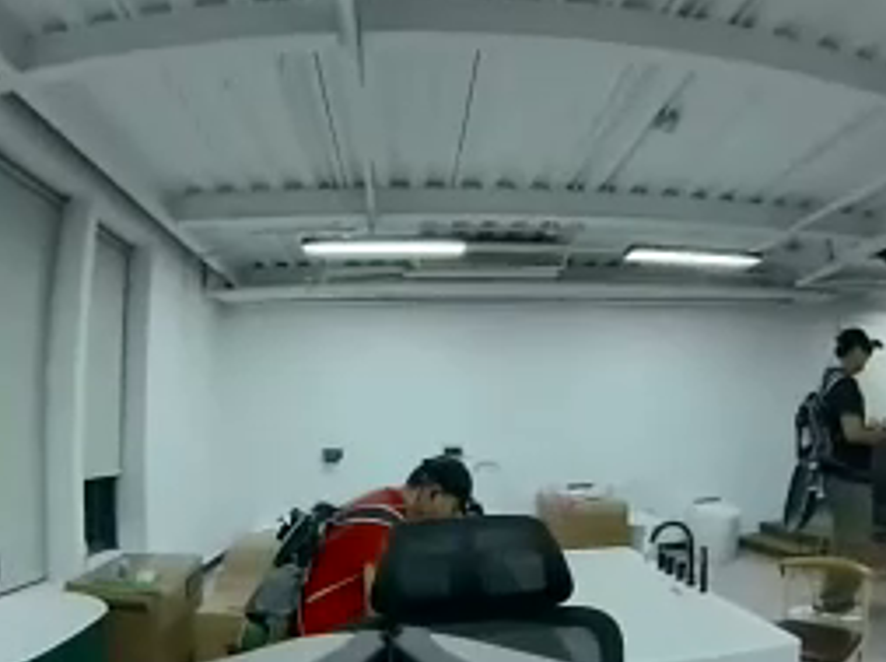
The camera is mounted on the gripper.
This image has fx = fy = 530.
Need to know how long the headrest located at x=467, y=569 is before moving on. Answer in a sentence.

Measured end to end, the headrest located at x=467, y=569 is approximately 340 millimeters.

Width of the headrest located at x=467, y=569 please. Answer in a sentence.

The headrest located at x=467, y=569 has a width of 183 millimeters.

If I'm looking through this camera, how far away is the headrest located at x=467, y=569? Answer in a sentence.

The picture puts the headrest located at x=467, y=569 at a depth of 947 millimeters.

